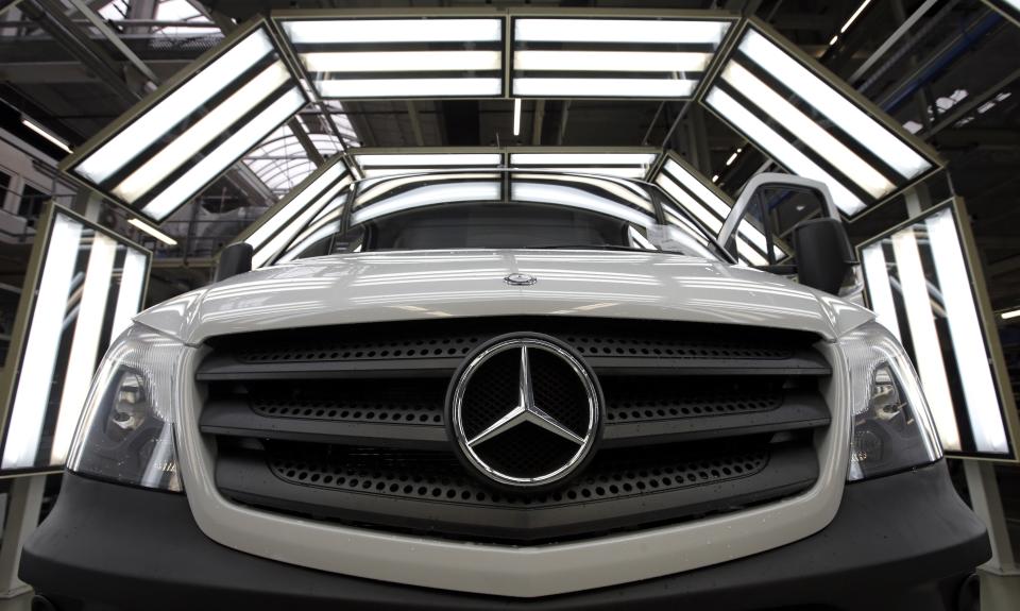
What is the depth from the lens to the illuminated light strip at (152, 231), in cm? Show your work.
Opposite edges: (129, 218), (175, 245)
Actual size across the view ~ 42.4 cm
Size in pixels = sqrt((175 - 129)**2 + (245 - 218)**2) = 53 px
Focal length ~ 540 px
Depth = focal length * actual size / size in pixels = 540 * 42.4 / 53 = 432.0 cm
